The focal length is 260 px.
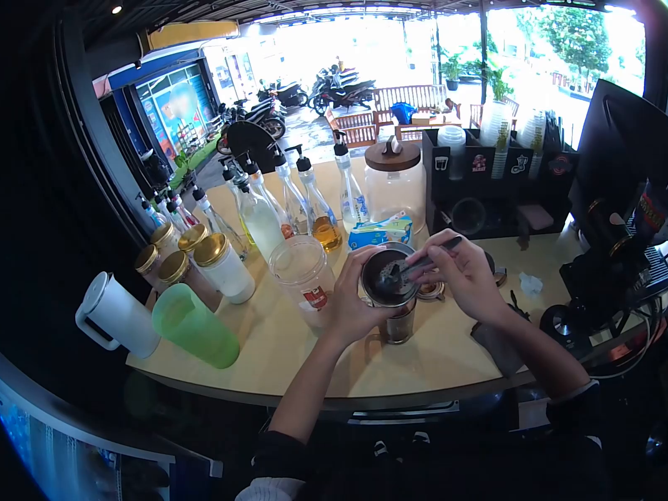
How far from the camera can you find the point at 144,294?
0.666m

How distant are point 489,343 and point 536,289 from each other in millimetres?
188

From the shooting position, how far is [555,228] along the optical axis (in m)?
0.499

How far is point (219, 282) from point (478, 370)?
57.0cm

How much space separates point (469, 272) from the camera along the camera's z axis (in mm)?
245

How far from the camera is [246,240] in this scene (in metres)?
0.738

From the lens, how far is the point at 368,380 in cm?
41.8

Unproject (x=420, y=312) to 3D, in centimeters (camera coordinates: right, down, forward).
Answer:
(16.9, 12.2, 47.6)

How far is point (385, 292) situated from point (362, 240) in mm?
231

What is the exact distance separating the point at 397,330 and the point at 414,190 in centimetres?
41.3

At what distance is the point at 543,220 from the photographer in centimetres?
49.5

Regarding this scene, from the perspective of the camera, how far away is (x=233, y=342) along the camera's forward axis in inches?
19.79

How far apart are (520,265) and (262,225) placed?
2.006ft

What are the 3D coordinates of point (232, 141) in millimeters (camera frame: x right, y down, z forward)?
(-558, -585, 1221)

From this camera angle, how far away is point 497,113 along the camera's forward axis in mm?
410

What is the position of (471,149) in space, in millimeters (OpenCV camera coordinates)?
(280, -214, 447)

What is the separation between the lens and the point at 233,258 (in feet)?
1.776

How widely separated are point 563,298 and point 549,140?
37.4cm
